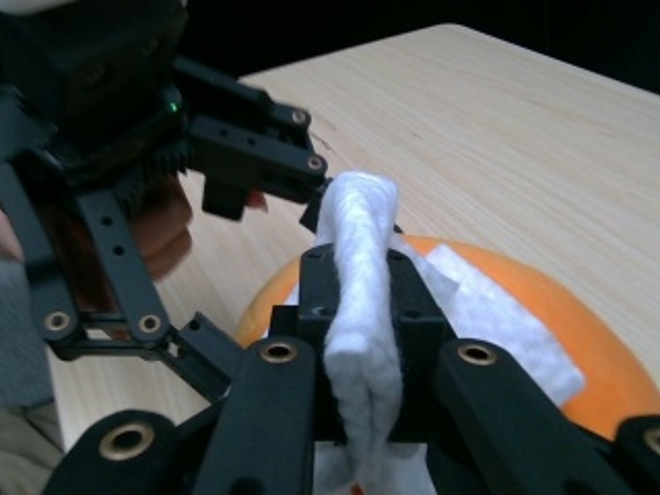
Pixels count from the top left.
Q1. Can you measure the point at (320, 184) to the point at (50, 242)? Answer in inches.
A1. I'd say 3.5 inches.

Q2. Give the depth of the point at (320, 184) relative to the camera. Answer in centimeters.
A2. Estimated at 16.4 centimeters.

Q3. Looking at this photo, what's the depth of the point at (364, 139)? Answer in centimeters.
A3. That's 42.6 centimeters.

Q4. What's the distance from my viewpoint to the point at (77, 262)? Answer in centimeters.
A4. Close to 13.6 centimeters.

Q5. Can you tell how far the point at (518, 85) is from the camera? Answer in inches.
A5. I'd estimate 19.7 inches.

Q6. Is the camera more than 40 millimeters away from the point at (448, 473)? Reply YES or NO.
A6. YES

